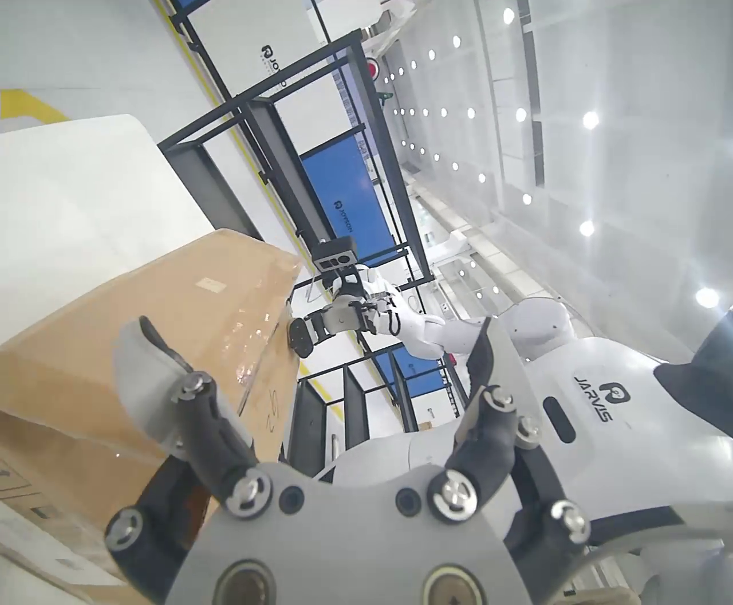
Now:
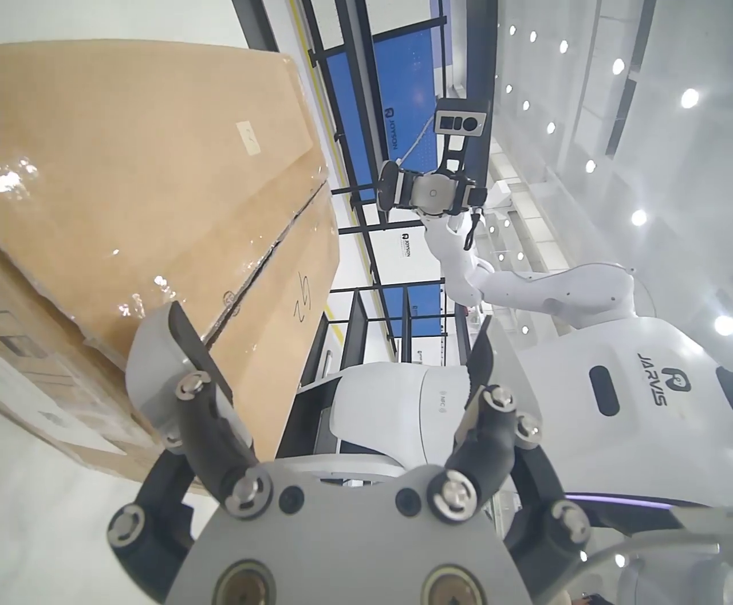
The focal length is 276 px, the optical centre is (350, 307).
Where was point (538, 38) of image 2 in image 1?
[448, 112]
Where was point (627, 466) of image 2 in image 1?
[600, 488]
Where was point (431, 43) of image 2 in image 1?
[357, 144]
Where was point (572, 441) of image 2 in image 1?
hidden
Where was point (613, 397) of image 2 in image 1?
[567, 424]
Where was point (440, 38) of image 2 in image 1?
[364, 139]
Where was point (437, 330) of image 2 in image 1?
[439, 382]
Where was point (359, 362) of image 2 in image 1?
[363, 439]
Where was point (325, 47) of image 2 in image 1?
[271, 167]
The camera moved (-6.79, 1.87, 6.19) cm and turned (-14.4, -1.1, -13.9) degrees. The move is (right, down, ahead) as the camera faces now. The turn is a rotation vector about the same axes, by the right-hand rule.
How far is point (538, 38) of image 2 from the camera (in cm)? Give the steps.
In image 1: (448, 112)
Lens distortion: too large to triangulate
Depth ≈ 356.8 cm
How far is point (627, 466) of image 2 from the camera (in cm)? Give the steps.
In image 1: (600, 488)
Lens distortion: too large to triangulate
Depth ≈ 29.2 cm
